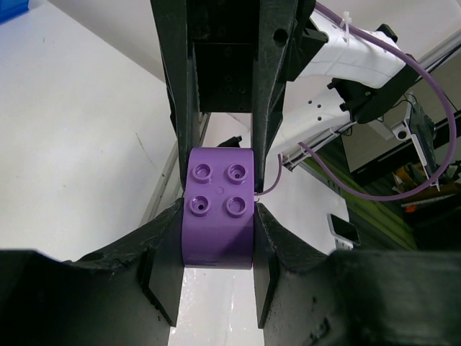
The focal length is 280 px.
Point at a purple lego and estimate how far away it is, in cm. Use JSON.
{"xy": [220, 184], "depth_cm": 13.3}
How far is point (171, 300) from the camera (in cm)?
11.1
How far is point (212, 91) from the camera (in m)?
0.196
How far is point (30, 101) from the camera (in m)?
0.489
